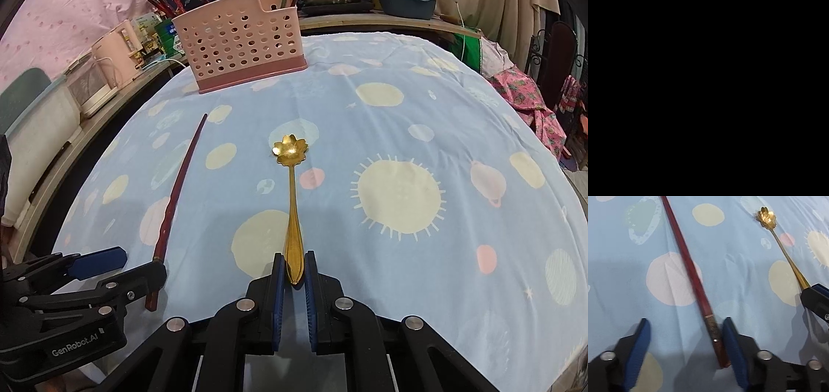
<question>Tell me the distance from the viewpoint to the dark-red chopstick at (685, 258). Measure in cm.</question>
<answer>15.0</answer>
<question>Okay, how far behind pixel (784, 352) does pixel (780, 287) sit in cm?</question>
<answer>2.3</answer>
<question>please estimate depth for pixel (677, 202)
Measure in cm.</question>
<answer>17.7</answer>
<question>camera-to-pixel (640, 311) minus camera-to-pixel (747, 388) in cm?</question>
<answer>5.5</answer>
<question>Depth reading at pixel (823, 272) in cm?</question>
<answer>17.8</answer>
<question>So is pixel (670, 318) further from the camera than 9cm, would you say? Reply YES or NO.</question>
<answer>YES.</answer>
